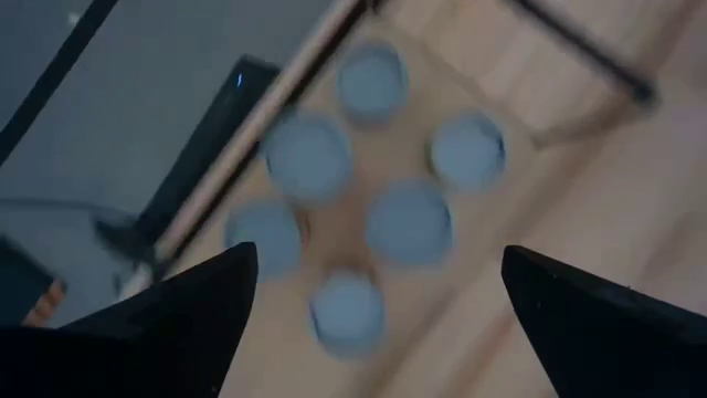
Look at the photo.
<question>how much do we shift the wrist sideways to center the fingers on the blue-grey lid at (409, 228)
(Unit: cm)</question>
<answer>2.7 to the right</answer>
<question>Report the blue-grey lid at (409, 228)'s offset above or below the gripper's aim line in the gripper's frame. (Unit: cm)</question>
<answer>4.9 down</answer>
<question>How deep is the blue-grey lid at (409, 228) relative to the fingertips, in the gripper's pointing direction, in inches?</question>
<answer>5.4</answer>
